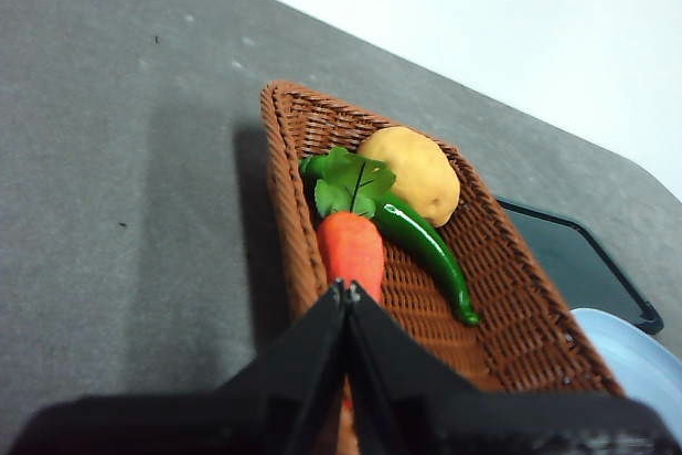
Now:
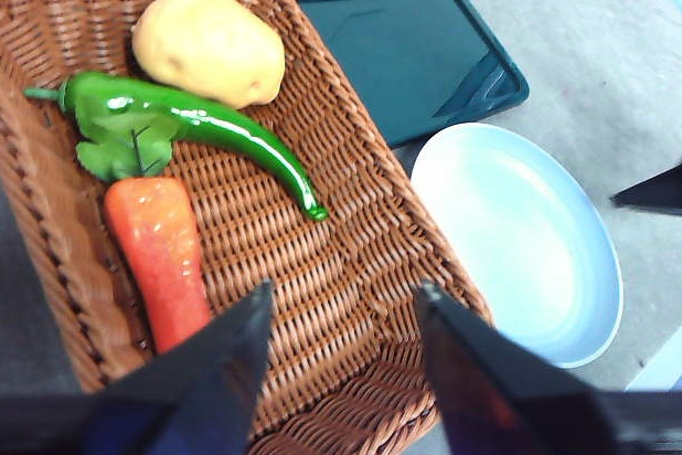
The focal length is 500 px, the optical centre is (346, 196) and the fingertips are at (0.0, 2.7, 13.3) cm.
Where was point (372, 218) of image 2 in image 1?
[525, 332]
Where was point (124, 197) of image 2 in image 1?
[339, 220]
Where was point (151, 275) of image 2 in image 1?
[347, 275]
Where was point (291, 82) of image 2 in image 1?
[459, 219]
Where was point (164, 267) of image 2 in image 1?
[358, 274]
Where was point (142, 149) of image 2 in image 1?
[357, 199]
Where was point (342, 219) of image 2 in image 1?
[493, 332]
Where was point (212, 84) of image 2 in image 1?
[408, 187]
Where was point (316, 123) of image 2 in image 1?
[477, 250]
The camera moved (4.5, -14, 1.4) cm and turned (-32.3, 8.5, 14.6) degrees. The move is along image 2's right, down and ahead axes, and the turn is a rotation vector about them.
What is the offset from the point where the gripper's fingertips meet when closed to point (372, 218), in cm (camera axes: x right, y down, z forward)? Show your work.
Match in image 1: (525, 332)
Lens distortion: small
Corrected for the turn = (525, 332) rotated by (32.3, -8.5, -14.6) degrees = (440, 5)
Shift in y = 5 - 218 = -213 px
Pixels from centre = 5 - 196 = -191 px
Depth = (focal length * move down - pixels from centre * move ahead) / shift = (500 * (-14) - (-191) * 1.4) / (-213) = (-7000 - (-267.4)) / (-213) = -6732.6 / (-213) = 31.6 cm
Right of the camera = (x - centre x) * depth / focal length = (372 - 346) * 31.6 / 500 = 1.6 cm
Down from the camera = (y - centre y) * depth / focal length = (218 - 196) * 31.6 / 500 = 1.4 cm
Offset = (right, down, depth) - fingertips = (1.6, 1.4, 31.6) - (0.0, 2.7, 13.3) = (1.6, -1.3, 18.3) cm
Between the fingers? no
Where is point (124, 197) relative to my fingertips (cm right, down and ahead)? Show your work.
Match in image 1: (339, 220)
Lens distortion: small
Corrected for the turn = (339, 220) rotated by (32.3, -8.5, -14.6) degrees = (223, -74)
Shift in y = -74 - 197 = -271 px
Pixels from centre = -74 - 196 = -270 px
Depth = (focal length * move down - pixels from centre * move ahead) / shift = (500 * (-14) - (-270) * 1.4) / (-271) = (-7000 - (-378)) / (-271) = -6622 / (-271) = 24.4 cm
Right of the camera = (x - centre x) * depth / focal length = (124 - 346) * 24.4 / 500 = -10.8 cm
Down from the camera = (y - centre y) * depth / focal length = (197 - 196) * 24.4 / 500 = 0.0 cm
Offset = (right, down, depth) - fingertips = (-10.8, 0.0, 24.4) - (0.0, 2.7, 13.3) = (-10.8, -2.7, 11.1) cm
Between the fingers? no
